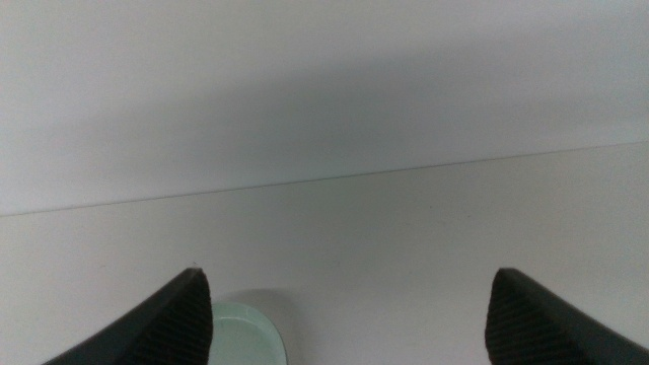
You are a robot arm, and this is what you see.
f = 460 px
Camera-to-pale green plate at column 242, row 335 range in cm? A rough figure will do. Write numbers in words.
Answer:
Fifty centimetres.
